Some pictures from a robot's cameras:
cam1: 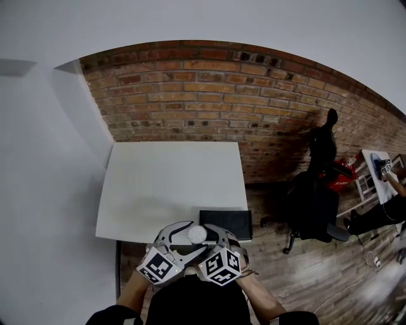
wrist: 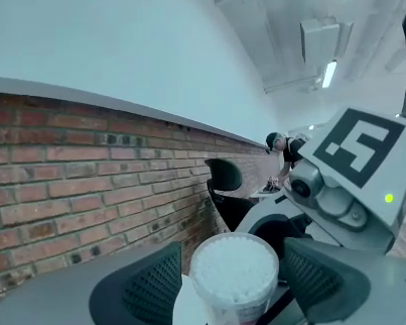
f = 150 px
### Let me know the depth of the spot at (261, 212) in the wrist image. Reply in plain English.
The depth is 14.3cm.

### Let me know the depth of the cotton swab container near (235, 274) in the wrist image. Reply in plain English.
9.5cm from the camera.

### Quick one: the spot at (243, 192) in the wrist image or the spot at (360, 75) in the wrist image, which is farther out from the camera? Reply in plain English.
The spot at (360, 75) in the wrist image, it's more distant.

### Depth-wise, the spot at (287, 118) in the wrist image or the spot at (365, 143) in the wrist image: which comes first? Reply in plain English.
The spot at (365, 143) in the wrist image, I think.

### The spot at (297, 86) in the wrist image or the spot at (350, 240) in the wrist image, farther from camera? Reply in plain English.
It would be the spot at (297, 86) in the wrist image.

